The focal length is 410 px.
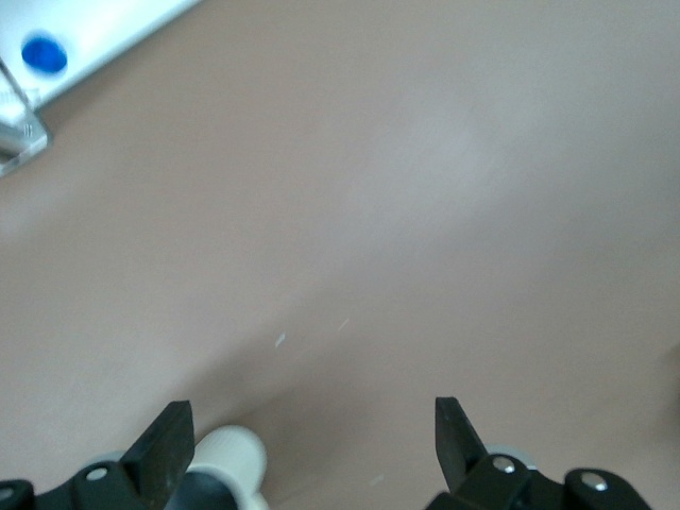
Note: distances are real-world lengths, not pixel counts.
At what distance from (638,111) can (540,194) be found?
140mm

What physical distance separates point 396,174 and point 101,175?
1.071 feet

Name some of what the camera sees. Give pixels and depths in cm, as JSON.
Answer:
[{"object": "cup", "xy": [228, 458], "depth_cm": 38.7}]

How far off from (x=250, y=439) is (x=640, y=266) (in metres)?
0.46

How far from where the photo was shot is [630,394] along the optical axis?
0.44 m

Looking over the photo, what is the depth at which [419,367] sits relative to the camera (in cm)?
44.4

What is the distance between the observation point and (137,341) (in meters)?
0.45

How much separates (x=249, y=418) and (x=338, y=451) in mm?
103

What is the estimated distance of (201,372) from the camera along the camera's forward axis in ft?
1.47

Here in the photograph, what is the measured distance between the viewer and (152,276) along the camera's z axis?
1.480 feet

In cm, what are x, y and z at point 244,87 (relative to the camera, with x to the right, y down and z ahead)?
(-10.8, -18.7, 45.2)

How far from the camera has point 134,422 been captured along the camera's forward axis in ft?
1.47

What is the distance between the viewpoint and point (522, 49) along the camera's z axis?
44.6 centimetres

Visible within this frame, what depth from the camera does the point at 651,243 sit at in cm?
43.9

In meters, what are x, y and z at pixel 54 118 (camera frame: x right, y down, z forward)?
(-0.321, -0.154, 0.453)
